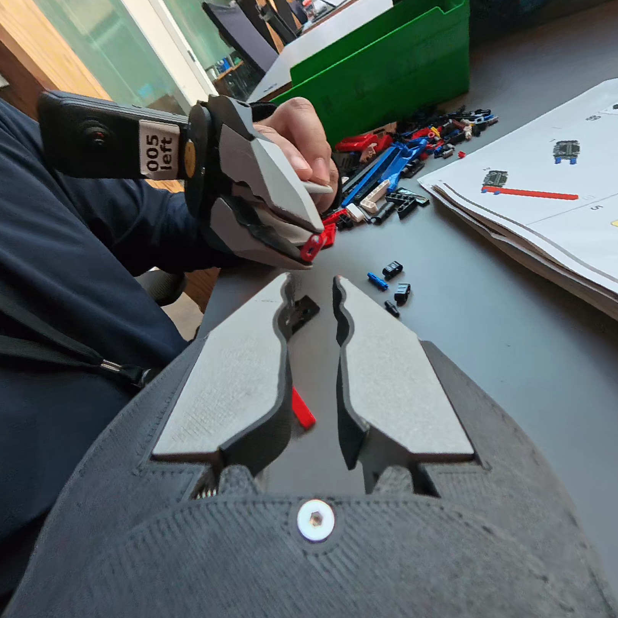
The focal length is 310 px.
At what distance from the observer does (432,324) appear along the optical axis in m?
0.205

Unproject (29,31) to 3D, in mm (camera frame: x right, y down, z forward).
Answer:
(-596, -593, 667)

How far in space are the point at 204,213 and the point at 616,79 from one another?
15.28 inches

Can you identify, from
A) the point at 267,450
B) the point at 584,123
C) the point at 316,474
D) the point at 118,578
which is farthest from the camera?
the point at 584,123

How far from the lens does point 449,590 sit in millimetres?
42

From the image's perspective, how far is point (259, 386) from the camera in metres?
0.079

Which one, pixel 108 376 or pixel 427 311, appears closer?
pixel 427 311

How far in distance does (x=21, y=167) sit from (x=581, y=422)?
1.503 feet

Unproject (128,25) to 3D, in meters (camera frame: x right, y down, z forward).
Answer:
(-2.013, -3.162, 3.466)

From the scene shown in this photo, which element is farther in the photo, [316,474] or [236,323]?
[316,474]

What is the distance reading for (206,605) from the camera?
0.041m

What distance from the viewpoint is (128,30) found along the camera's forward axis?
3479 mm

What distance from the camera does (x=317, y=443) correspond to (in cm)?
18.8

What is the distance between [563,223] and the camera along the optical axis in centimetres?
17.8

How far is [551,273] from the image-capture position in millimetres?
175

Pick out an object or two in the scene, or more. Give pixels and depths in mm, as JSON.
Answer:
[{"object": "booklet", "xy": [563, 200], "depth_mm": 195}]

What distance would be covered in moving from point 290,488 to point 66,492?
0.142m

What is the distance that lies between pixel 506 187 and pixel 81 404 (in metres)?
0.377
